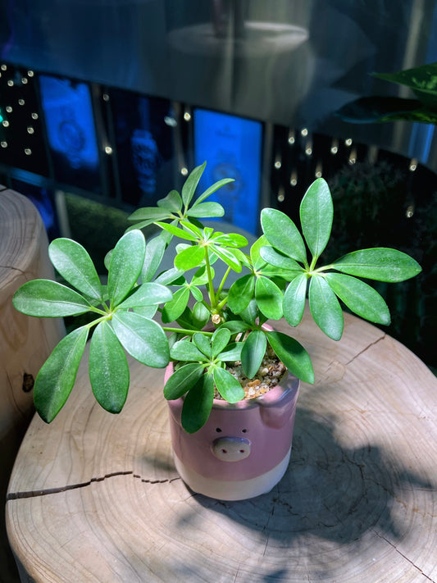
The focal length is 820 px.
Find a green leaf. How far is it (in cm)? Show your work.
Pixel: (59, 374)
Edge pixels: (41, 416), (81, 326)
Size in the image = √((81 - 41)² + (416 - 326)²) = 98 px
Real size ≈ 5.8 cm
Distance = focal length × real size / size in the image = 820 × 5.8 / 98 = 48.5 cm
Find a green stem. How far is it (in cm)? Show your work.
Pixel: (210, 281)
Edge pixels: (205, 247), (213, 308)
Size in the image = √((213 - 205)² + (308 - 247)²) = 62 px
Real size ≈ 4.1 cm
Distance = focal length × real size / size in the image = 820 × 4.1 / 62 = 54.2 cm
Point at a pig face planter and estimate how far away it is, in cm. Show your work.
Pixel: (238, 443)
Edge pixels: (180, 475), (295, 410)
Size in the image = √((295 - 180)² + (475 - 410)²) = 132 px
Real size ≈ 8.9 cm
Distance = focal length × real size / size in the image = 820 × 8.9 / 132 = 55.3 cm
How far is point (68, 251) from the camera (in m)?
0.494
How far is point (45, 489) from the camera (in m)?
0.581
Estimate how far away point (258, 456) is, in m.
0.553
